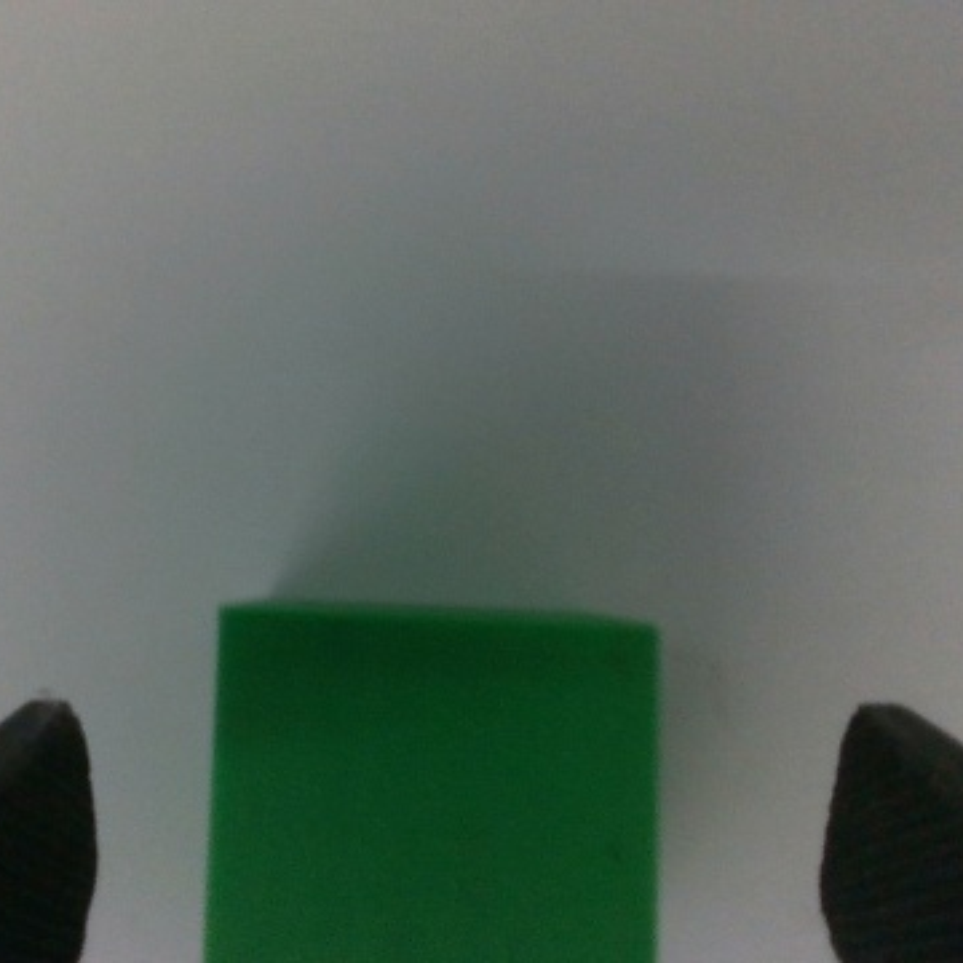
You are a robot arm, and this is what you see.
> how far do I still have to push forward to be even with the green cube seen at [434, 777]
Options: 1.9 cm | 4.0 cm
1.9 cm
